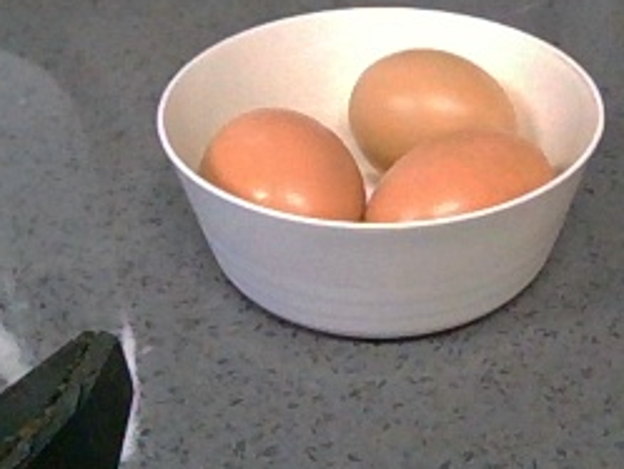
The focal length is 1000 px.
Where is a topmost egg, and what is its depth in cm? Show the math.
Location: (414, 96)
Endpoints: (349, 123), (495, 79)
Size in pixels = sqrt((495 - 349)**2 + (123 - 79)**2) = 152 px
Actual size ~ 4.6 cm
Depth = focal length * actual size / size in pixels = 1000 * 4.6 / 152 = 30.3 cm
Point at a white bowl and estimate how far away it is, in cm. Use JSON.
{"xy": [352, 279], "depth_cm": 23.3}
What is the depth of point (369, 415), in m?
0.234
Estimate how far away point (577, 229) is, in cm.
30.0
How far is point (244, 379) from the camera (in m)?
0.244
